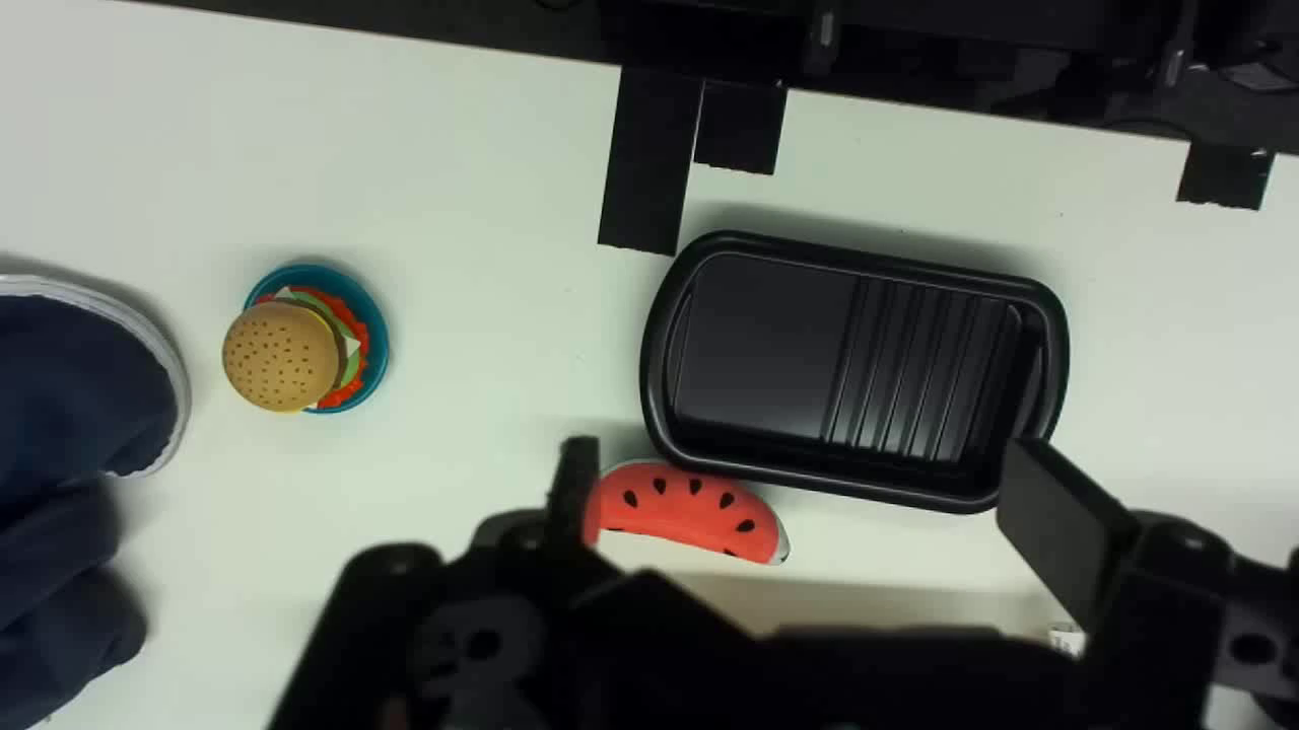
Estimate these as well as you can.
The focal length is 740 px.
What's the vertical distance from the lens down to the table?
It's 47.7 centimeters up.
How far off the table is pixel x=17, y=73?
Its height is 0.0 centimeters.
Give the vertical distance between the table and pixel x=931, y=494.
It's 2.6 centimeters up.
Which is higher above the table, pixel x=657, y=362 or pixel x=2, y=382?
It's pixel x=2, y=382.
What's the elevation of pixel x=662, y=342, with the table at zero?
Its height is 2.7 centimeters.
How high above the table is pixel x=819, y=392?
It's 0.0 centimeters up.
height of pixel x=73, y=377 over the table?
It's 4.6 centimeters up.
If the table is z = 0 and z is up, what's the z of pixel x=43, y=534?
It's 5.8 centimeters up.
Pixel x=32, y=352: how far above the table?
Its height is 4.5 centimeters.
